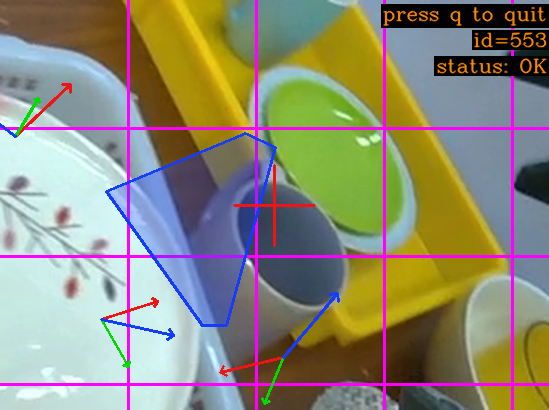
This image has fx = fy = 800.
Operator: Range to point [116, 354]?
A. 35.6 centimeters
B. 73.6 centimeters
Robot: A
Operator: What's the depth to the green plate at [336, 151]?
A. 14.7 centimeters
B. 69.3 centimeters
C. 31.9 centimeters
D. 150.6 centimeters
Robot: B
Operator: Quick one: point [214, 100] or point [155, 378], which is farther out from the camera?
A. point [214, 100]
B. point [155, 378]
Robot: A
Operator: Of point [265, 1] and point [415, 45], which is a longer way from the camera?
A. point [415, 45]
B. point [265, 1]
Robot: A
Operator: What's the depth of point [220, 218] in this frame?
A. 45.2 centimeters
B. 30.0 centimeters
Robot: A
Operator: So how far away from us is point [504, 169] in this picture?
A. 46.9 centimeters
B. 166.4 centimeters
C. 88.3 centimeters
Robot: C
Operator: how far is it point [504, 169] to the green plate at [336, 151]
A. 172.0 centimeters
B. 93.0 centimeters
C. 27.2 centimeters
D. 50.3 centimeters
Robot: C
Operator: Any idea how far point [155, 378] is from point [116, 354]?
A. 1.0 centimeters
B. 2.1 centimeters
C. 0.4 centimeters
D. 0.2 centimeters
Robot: B
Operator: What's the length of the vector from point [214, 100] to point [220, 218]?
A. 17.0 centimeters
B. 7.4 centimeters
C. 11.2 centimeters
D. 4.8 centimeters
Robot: A
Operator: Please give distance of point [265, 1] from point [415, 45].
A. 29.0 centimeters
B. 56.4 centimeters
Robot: A
